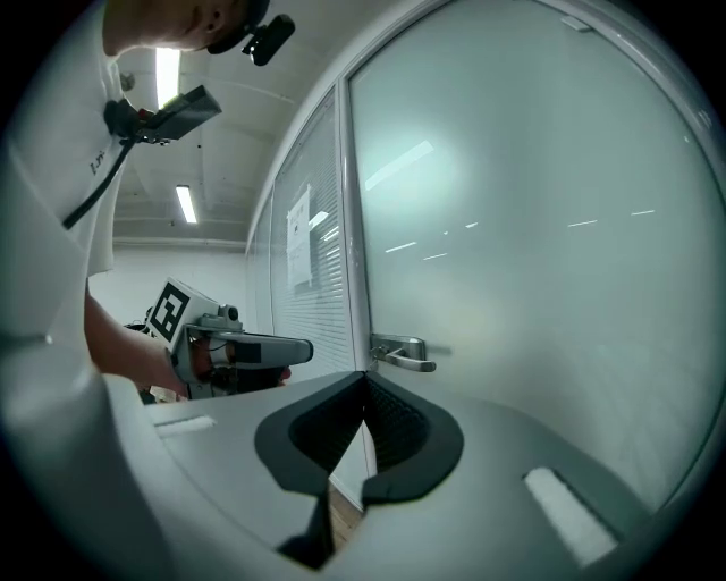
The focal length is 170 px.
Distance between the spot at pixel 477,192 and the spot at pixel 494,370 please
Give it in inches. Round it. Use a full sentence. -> The distance from the spot at pixel 477,192 to the spot at pixel 494,370 is 14 inches.
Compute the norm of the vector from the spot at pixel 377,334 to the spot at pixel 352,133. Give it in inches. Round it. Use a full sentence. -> The spot at pixel 377,334 and the spot at pixel 352,133 are 30 inches apart.
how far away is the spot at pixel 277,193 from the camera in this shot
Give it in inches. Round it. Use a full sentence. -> The spot at pixel 277,193 is at a depth of 51 inches.
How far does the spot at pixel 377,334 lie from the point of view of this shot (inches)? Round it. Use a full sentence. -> The spot at pixel 377,334 is at a depth of 19 inches.
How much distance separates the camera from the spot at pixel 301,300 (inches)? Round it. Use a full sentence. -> The spot at pixel 301,300 is at a depth of 32 inches.
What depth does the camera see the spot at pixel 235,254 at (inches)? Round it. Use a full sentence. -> The spot at pixel 235,254 appears at a camera distance of 153 inches.
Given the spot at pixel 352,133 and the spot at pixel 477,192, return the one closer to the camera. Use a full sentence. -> Of the spot at pixel 352,133 and the spot at pixel 477,192, the shallower in depth is the spot at pixel 477,192.
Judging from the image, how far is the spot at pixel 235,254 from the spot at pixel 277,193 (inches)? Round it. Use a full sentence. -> The actual distance between the spot at pixel 235,254 and the spot at pixel 277,193 is close to 147 inches.
